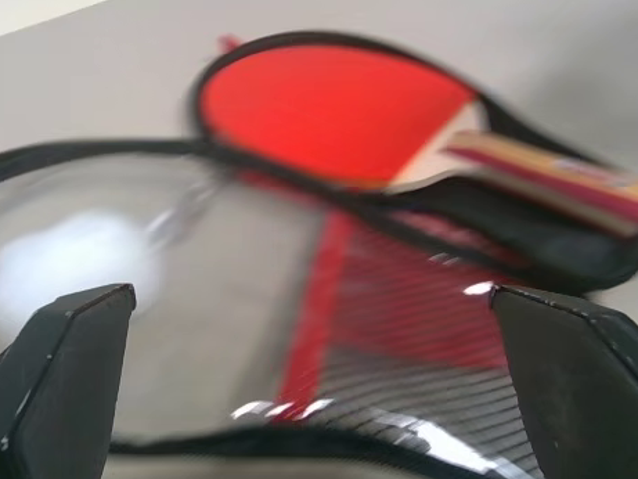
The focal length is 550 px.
> How big is the depth gap between the point at (494, 296) and the point at (89, 442)? No need to be exact. Use a full sentence.
In this image, the point at (494, 296) is behind the point at (89, 442) by roughly 34 millimeters.
> How big is the depth gap between the point at (299, 310) and the point at (47, 357)? No need to be exact. Use a full sentence.
In this image, the point at (299, 310) is behind the point at (47, 357) by roughly 155 millimeters.
> Who is nearer to the camera, the point at (575, 342) or the point at (42, 432)? Use a full sentence.
Comparing how far the point at (575, 342) and the point at (42, 432) are from the camera, the nearer is the point at (42, 432).
